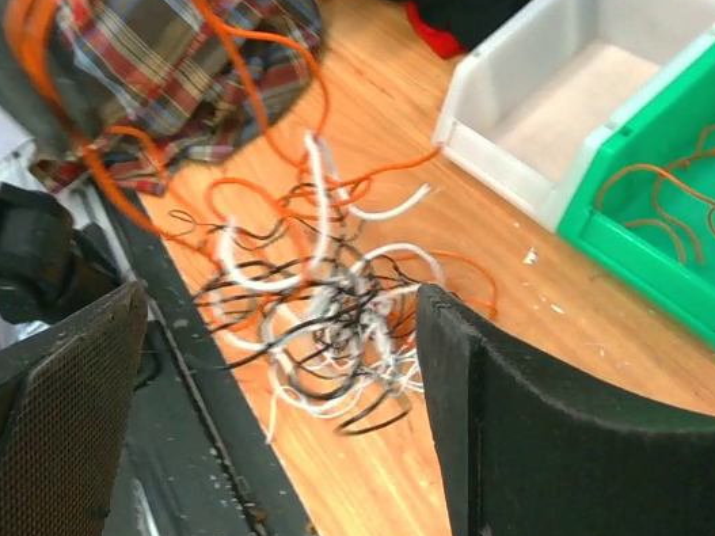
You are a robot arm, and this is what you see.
Are my finger tips less than 9 in off from the white bin at pixel (604, 38)? True or false? -> False
